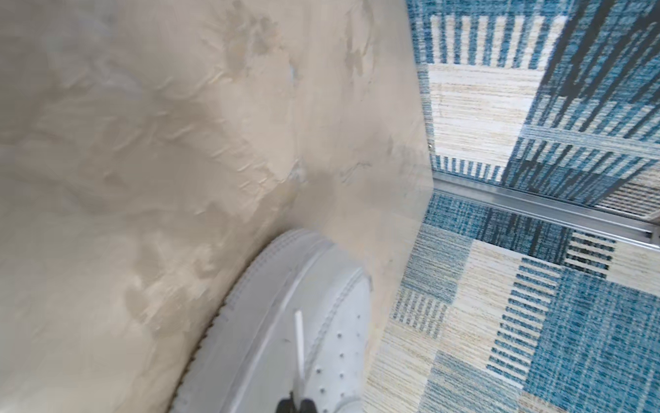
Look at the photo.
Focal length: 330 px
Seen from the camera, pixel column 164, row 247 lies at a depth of 11 cm.
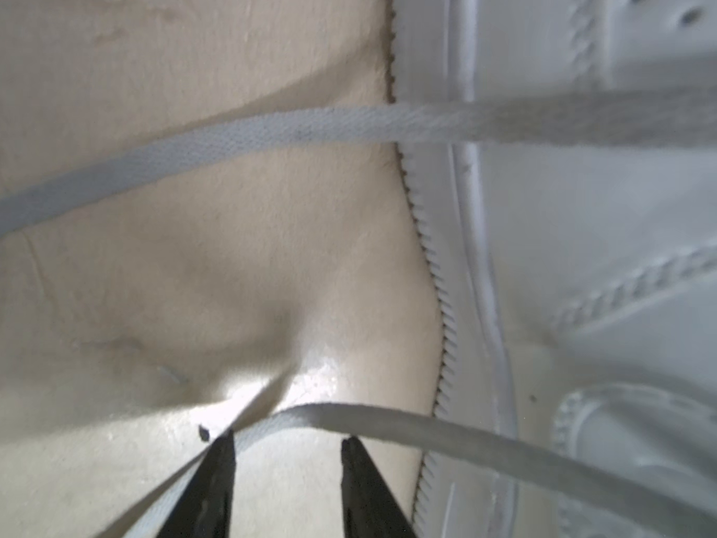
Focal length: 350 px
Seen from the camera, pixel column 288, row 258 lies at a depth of 10 cm.
